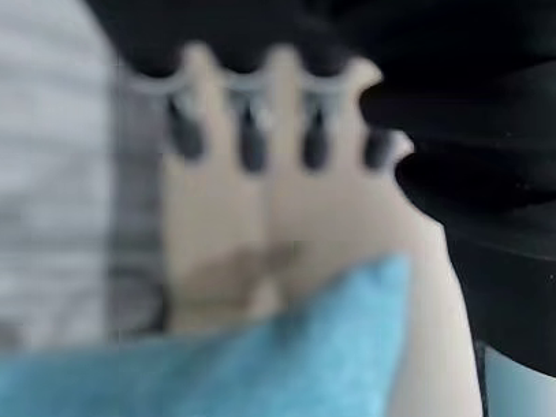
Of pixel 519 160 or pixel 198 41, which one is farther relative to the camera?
pixel 198 41

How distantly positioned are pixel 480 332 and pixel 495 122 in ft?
0.18

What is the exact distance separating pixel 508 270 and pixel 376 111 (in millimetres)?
40

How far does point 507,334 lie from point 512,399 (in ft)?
0.07

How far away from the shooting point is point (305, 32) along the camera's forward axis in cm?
9.5

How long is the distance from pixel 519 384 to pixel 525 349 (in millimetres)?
12

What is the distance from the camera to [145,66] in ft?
0.38

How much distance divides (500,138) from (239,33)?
62mm

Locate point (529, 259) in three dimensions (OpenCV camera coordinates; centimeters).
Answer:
(4.6, 0.9, 7.5)

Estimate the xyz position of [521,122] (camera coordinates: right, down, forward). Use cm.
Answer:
(3.4, -1.2, 6.0)

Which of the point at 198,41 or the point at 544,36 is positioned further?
the point at 198,41

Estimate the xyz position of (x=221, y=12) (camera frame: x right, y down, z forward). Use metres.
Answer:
(-0.011, -0.040, 0.092)

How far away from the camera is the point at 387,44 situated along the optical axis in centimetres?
7.3

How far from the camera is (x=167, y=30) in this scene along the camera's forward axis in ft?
0.33

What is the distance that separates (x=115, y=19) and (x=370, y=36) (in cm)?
5.7

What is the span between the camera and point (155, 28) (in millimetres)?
100

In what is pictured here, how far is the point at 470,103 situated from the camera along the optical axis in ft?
0.21

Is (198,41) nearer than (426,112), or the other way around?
(426,112)

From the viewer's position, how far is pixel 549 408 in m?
0.09

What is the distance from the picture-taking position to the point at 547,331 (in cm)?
8.1

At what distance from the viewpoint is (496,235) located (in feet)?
0.23
